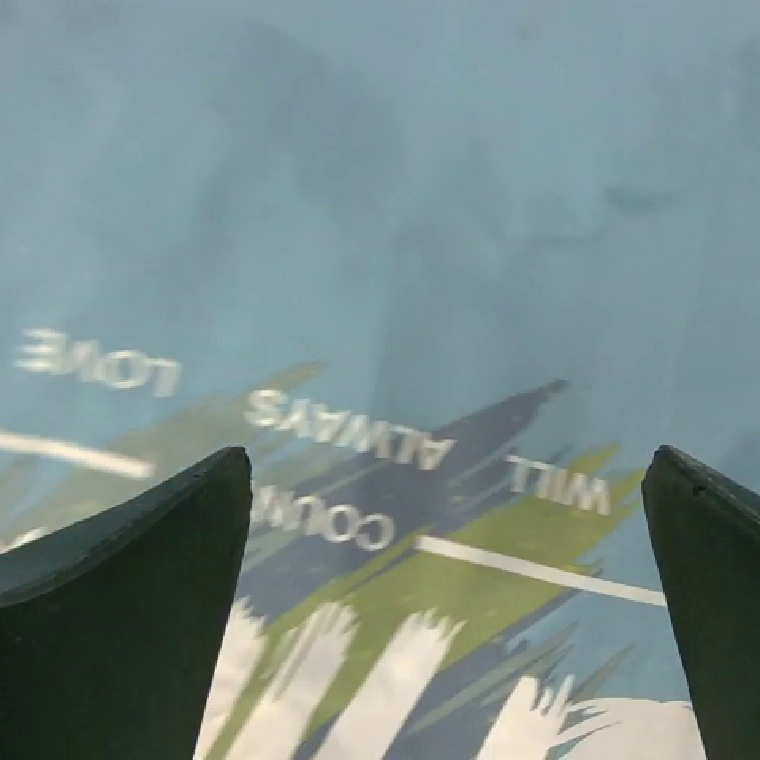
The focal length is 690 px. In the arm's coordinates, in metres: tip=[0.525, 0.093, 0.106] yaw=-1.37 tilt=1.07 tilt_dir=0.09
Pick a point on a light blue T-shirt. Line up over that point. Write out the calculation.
Light blue T-shirt: at (421, 244)
Going straight down, the gripper lands at: (398, 474)
Offset right in the image ~ 0.007 m
Offset up in the image ~ 0.083 m
Image right, in the arm's axes = (cos(yaw), sin(yaw)) = (cos(-1.37), sin(-1.37)) = (0.199, -0.980)
Image up, in the arm's axes = (-sin(yaw), cos(yaw)) = (0.980, 0.199)
Move = offset right * image right + offset up * image up = 0.007 * (0.199, -0.980) + 0.083 * (0.980, 0.199) = (0.083, 0.010) m
Goal = tip + move = (0.525, 0.093) + (0.083, 0.010) = (0.608, 0.103) m
Distance to move = sqrt(0.083**2 + 0.010**2) = 0.084 m
Lined up already (within 0.02 m)? 0.084 >= 0.02, so no
